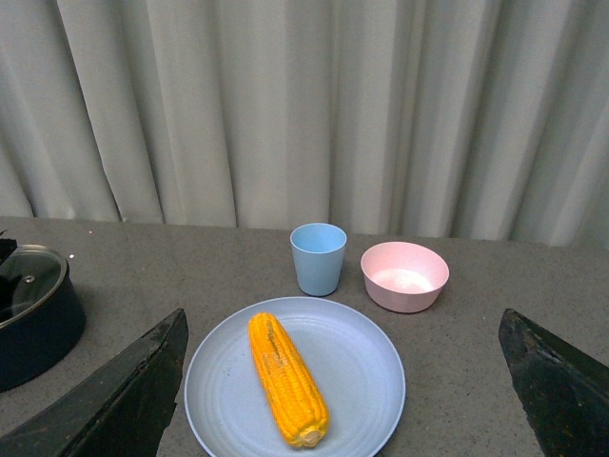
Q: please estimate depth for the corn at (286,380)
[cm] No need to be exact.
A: Approximately 36 centimeters.
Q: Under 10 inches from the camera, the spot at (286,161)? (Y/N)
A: N
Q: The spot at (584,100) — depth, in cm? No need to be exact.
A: 55 centimeters, roughly.
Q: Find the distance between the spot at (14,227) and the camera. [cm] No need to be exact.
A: I'd estimate 72 centimeters.
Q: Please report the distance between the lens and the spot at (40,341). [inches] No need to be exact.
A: Maybe 16 inches.
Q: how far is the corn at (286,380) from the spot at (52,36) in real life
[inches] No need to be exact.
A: approx 24 inches
